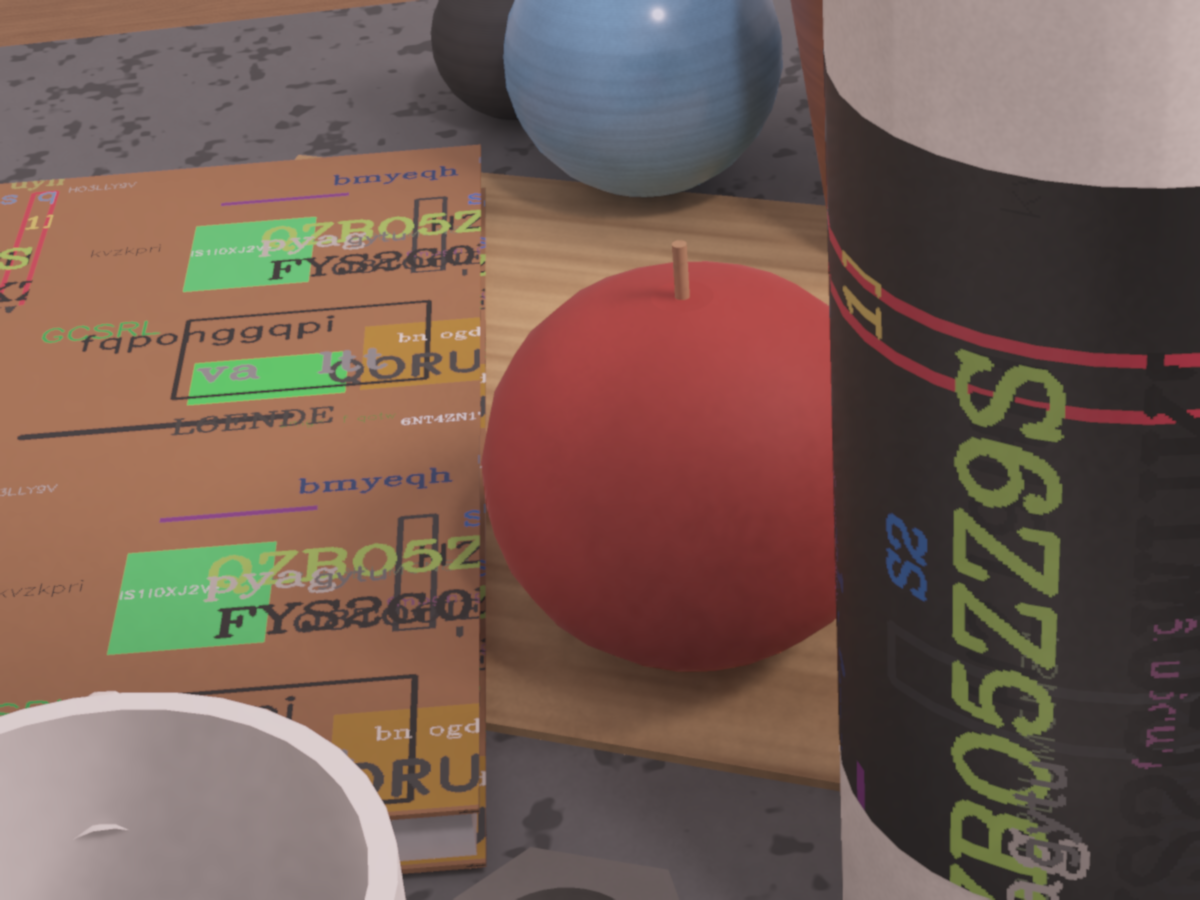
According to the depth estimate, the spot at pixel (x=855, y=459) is 31.7 cm from the camera.
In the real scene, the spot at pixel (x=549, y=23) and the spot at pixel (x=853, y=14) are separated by 28.6 cm, point to point.
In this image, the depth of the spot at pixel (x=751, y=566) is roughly 40.3 cm.
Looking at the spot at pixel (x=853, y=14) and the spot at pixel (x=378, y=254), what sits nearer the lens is the spot at pixel (x=853, y=14).
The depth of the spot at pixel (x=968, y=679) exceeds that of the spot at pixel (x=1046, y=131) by 4.7 cm.
